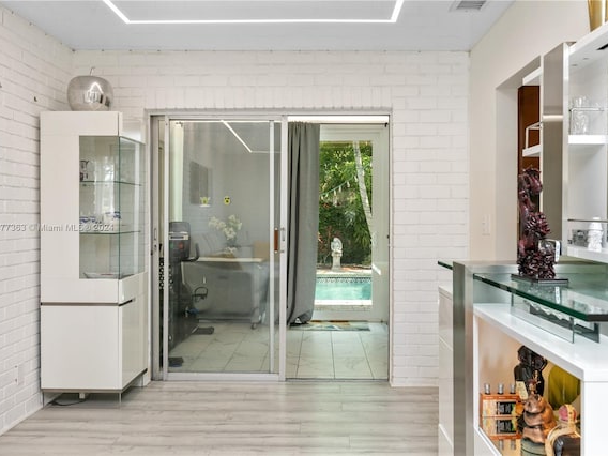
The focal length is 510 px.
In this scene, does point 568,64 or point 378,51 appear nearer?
point 568,64

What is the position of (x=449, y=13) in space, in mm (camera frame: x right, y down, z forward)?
(943, -1395, 3310)

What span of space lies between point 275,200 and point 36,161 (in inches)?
69.1

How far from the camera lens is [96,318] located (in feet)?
11.9

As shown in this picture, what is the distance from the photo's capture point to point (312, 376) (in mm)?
4246

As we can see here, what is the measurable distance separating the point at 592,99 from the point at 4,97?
3.29 metres

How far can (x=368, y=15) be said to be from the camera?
3383mm

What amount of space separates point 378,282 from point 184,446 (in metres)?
2.26

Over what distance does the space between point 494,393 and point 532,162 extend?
182 cm

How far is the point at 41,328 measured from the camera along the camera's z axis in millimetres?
3626

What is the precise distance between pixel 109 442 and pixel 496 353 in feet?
7.51

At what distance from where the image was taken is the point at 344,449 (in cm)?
296

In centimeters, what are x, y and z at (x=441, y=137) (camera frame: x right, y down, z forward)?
(110, -73, 408)

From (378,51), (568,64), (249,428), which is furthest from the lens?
(378,51)

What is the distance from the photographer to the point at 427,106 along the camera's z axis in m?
4.08

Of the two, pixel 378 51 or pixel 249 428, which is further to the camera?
pixel 378 51

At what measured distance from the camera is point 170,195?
4269mm

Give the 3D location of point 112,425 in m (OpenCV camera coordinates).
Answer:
(-1.22, 1.27, 3.33)

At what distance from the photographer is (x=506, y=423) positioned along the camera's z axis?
1974 mm

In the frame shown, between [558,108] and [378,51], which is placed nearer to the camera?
[558,108]

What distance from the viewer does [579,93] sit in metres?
2.09

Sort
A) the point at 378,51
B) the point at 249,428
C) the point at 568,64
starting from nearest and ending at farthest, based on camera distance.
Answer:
the point at 568,64
the point at 249,428
the point at 378,51

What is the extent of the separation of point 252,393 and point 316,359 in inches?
30.6
